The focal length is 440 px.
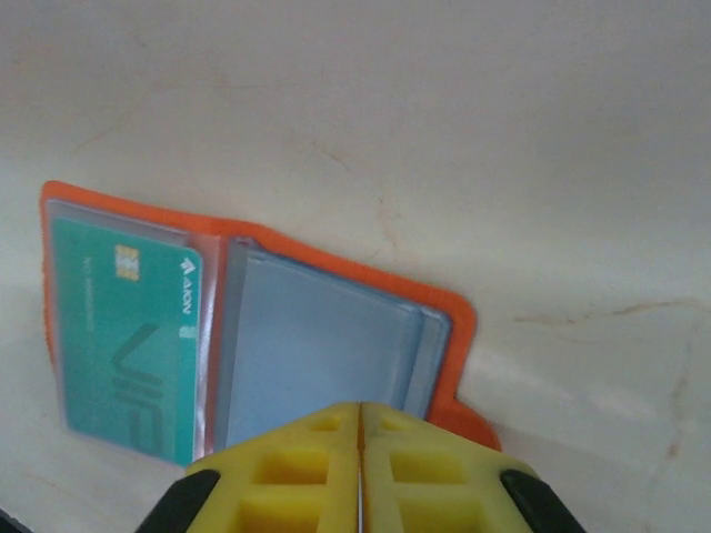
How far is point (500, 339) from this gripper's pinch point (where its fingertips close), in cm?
4.2

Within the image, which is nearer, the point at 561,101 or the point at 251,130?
the point at 561,101

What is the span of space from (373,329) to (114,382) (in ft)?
0.329

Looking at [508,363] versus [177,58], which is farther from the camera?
[177,58]

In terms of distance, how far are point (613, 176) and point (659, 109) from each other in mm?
14

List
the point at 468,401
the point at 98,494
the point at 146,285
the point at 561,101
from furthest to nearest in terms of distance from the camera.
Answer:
1. the point at 98,494
2. the point at 146,285
3. the point at 468,401
4. the point at 561,101

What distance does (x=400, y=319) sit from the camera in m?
0.118

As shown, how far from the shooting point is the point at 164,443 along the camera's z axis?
0.159m

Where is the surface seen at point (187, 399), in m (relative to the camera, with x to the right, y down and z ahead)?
(-0.057, 0.046, 0.149)

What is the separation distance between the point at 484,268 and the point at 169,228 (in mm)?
97

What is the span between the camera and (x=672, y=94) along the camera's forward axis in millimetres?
83

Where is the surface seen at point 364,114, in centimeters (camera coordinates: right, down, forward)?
(0.3, -3.9, 11.2)

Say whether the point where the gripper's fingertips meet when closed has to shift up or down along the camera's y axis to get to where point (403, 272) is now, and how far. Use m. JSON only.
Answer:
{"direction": "up", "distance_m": 0.032}

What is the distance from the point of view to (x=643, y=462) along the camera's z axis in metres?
0.101

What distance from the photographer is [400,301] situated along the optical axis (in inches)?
4.64

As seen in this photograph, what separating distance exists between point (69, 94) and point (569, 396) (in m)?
0.195

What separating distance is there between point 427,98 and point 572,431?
0.089m

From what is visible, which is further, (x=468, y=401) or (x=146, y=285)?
(x=146, y=285)

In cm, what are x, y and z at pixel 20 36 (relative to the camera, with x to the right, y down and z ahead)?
(-12.8, -8.9, 16.7)

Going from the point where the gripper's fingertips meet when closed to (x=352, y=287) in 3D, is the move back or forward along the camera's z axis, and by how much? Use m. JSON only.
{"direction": "forward", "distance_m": 0.029}

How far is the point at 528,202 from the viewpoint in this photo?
9.9cm

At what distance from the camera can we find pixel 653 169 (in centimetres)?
8.7

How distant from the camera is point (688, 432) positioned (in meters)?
0.096

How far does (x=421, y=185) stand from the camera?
0.110m

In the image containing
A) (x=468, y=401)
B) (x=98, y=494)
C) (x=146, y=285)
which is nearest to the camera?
(x=468, y=401)

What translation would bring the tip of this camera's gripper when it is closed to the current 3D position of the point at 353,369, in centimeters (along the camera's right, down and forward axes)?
(-0.1, -0.4, 3.3)

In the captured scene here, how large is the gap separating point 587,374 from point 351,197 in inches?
2.89
